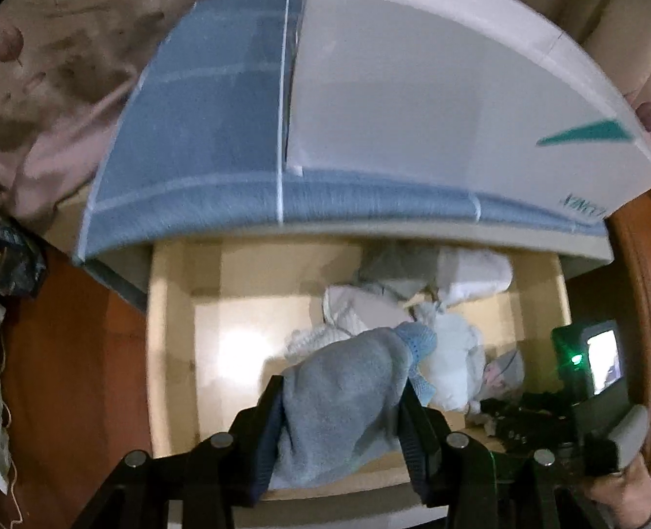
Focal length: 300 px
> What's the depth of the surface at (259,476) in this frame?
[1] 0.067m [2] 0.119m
1
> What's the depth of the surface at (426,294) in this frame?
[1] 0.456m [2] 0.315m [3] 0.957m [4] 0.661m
2
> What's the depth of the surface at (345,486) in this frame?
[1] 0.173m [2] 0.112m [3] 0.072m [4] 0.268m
1
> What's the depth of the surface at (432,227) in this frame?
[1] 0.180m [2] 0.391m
1
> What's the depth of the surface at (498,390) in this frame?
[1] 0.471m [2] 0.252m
2
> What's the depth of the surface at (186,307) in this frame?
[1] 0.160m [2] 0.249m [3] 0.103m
2
